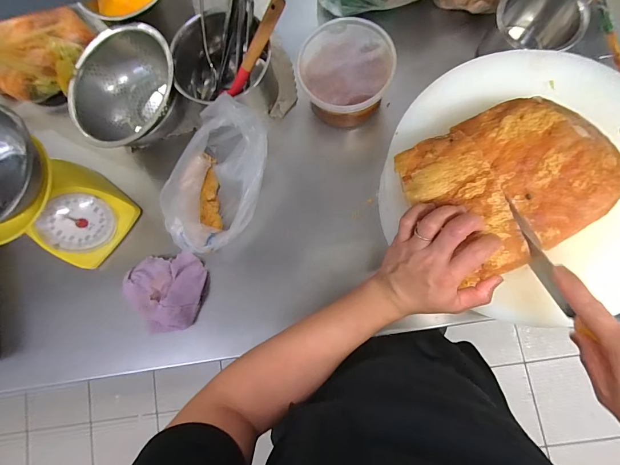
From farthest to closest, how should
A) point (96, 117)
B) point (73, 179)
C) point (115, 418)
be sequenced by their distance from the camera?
point (115, 418) → point (96, 117) → point (73, 179)

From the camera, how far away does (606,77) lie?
0.414 metres

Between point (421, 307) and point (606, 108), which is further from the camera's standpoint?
point (606, 108)

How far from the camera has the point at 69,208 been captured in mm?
517

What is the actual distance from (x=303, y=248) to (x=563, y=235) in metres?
0.393

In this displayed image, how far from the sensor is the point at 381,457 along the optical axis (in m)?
0.227

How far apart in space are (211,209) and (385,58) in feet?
1.183

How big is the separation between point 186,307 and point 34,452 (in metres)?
1.543

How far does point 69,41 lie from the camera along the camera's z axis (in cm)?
55.0

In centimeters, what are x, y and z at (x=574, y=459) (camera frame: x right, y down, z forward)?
(96.6, 83.0, 116.4)

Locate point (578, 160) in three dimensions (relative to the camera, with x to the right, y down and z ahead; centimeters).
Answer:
(28.4, -7.7, 33.7)

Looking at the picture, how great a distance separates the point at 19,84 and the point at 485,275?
32.28 inches

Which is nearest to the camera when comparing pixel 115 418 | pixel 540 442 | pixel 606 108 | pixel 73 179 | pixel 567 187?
pixel 567 187

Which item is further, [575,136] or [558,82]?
[558,82]

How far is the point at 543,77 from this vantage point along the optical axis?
1.385 ft

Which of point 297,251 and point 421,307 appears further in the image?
point 297,251

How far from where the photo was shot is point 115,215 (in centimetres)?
54.0

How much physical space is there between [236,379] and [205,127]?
14.05 inches

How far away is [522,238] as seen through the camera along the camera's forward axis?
1.127 ft

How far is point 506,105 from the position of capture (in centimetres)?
35.9

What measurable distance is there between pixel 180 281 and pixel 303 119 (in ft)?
1.162

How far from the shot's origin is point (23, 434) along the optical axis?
1.352 m

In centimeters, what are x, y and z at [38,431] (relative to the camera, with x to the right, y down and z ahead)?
(-117.3, 86.0, 137.4)
